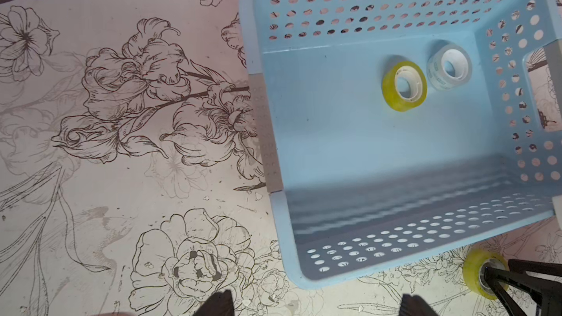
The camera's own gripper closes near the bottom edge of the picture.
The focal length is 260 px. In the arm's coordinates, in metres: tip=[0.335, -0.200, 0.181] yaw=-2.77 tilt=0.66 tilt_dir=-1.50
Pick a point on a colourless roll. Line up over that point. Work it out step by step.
Colourless roll: at (449, 66)
Going straight down, the gripper lands at: (289, 259)
Offset right in the image: about 0.194 m
Offset up in the image: about 0.185 m
Image right, in the arm's axes = (cos(yaw), sin(yaw)) = (cos(-2.77), sin(-2.77)) = (-0.932, -0.363)
Image up, in the arm's axes = (-sin(yaw), cos(yaw)) = (0.363, -0.932)
Move = offset right * image right + offset up * image up = 0.194 * (-0.932, -0.363) + 0.185 * (0.363, -0.932) = (-0.114, -0.243) m
Target = tip + move = (0.335, -0.200) + (-0.114, -0.243) = (0.221, -0.443) m
Distance to move = sqrt((-0.114)^2 + (-0.243)^2) = 0.268 m
Lined up before the move (within 0.02 m)? 0.268 >= 0.02, so no
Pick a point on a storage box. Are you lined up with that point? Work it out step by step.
Storage box: at (361, 9)
Going straight down, the gripper lands at: (289, 259)
Offset right in the image: about 0.065 m
Offset up in the image: about 0.200 m
Image right, in the arm's axes = (cos(yaw), sin(yaw)) = (cos(-2.77), sin(-2.77)) = (-0.932, -0.363)
Image up, in the arm's axes = (-sin(yaw), cos(yaw)) = (0.363, -0.932)
Move = offset right * image right + offset up * image up = 0.065 * (-0.932, -0.363) + 0.200 * (0.363, -0.932) = (0.012, -0.210) m
Target = tip + move = (0.335, -0.200) + (0.012, -0.210) = (0.347, -0.410) m
Distance to move = sqrt(0.012^2 + (-0.210)^2) = 0.210 m
Lined up (within 0.02 m)? 0.210 >= 0.02, so no
